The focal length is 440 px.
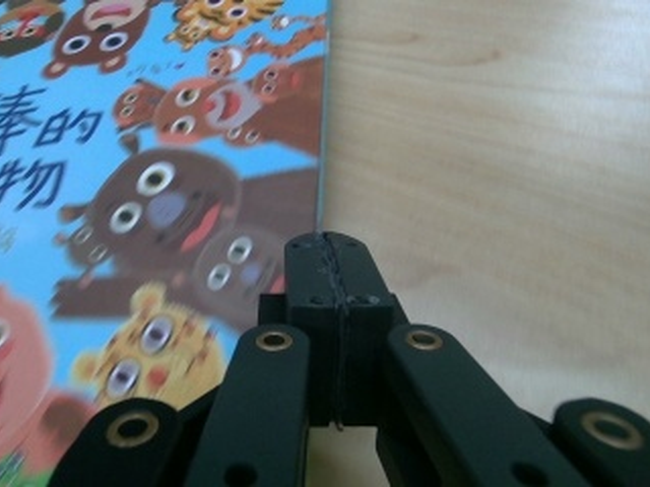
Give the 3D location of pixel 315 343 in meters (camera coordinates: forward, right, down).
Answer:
(0.075, -0.002, 0.017)

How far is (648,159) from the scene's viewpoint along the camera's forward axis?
150 mm

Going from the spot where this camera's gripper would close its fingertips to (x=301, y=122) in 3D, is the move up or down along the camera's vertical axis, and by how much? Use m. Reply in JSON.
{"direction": "up", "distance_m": 0.048}

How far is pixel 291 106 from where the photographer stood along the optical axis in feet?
0.490

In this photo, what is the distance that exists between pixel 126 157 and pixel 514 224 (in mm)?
129

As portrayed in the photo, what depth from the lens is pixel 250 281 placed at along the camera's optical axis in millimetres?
118

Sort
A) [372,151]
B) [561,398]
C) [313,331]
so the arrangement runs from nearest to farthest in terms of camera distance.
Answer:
[313,331], [561,398], [372,151]

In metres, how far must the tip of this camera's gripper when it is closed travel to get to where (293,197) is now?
0.030

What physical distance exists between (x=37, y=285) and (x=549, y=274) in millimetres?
151

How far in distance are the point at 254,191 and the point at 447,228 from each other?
0.062 m

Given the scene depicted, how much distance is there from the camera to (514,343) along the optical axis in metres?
0.125

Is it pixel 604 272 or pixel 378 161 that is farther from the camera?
pixel 378 161

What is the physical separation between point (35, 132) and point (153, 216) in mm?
71

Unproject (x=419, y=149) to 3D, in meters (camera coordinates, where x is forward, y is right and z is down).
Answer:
(0.162, 0.033, -0.034)

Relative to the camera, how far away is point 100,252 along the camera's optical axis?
12.8 cm

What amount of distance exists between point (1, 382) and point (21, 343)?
1.1cm

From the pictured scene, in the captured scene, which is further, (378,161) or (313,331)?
(378,161)

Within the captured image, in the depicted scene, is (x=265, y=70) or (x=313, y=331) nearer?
(x=313, y=331)

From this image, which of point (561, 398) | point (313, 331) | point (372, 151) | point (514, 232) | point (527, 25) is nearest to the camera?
point (313, 331)

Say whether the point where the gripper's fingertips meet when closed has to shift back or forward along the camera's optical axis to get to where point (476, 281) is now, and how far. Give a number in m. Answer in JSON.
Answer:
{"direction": "forward", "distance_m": 0.022}

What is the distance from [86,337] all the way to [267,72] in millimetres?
108

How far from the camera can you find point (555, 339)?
0.409 feet

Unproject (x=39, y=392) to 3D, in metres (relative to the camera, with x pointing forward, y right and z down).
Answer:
(0.108, -0.075, 0.039)

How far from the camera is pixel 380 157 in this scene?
16.2cm

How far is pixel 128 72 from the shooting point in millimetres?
169

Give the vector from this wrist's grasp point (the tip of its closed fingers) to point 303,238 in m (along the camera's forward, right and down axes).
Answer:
(-0.013, -0.004, -0.010)

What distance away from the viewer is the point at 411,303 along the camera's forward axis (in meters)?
0.133
